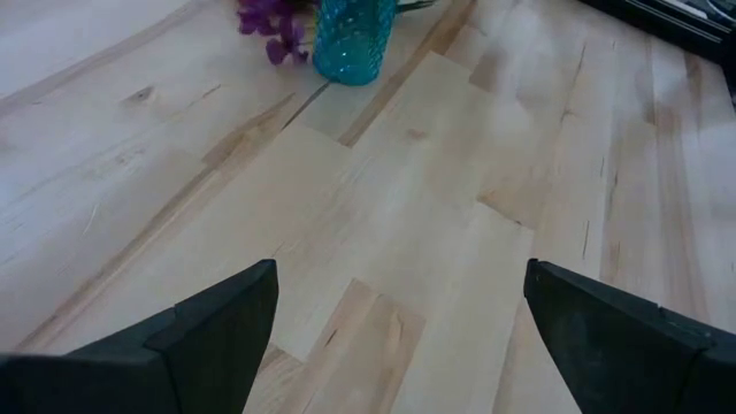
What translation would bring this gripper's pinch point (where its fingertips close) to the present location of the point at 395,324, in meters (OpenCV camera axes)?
(0.002, 0.038, 0.075)

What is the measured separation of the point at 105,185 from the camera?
0.625 feet

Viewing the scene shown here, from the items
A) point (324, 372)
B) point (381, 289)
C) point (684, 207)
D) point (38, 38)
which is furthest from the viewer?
point (684, 207)

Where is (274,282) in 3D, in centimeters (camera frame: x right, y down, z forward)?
(-2.7, 2.0, 10.2)

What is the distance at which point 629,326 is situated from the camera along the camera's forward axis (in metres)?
0.070

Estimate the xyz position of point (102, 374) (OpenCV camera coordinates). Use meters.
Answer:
(-0.033, 0.020, 0.045)

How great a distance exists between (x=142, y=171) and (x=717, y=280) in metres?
0.374

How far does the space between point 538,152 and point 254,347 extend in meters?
0.267

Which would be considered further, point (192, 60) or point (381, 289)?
point (192, 60)

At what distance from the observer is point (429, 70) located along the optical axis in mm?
317

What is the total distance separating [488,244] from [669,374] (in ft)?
0.545

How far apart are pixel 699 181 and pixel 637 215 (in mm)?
101

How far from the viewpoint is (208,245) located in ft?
0.608

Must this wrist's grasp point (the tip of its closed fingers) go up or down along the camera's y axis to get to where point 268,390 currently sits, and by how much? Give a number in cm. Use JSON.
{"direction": "down", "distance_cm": 5.6}

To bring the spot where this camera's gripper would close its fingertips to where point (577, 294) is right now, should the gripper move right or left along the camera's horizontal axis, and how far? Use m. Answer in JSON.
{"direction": "right", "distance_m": 0.037}

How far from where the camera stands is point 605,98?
0.361 m

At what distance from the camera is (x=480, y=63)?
0.343 m

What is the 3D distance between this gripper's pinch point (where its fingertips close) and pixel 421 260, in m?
0.102

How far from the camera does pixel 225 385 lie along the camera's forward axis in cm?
7.6

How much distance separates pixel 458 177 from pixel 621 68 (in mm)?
298

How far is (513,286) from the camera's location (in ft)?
0.700

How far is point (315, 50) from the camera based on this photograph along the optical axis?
0.276 meters

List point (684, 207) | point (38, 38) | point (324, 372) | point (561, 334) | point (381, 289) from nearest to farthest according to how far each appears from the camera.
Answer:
point (561, 334) < point (324, 372) < point (381, 289) < point (38, 38) < point (684, 207)

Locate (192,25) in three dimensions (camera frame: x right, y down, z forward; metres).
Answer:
(-0.135, -0.140, 0.280)

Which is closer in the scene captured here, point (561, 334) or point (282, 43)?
point (561, 334)

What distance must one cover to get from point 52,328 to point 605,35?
57.3cm

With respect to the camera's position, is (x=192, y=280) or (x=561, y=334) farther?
(x=192, y=280)
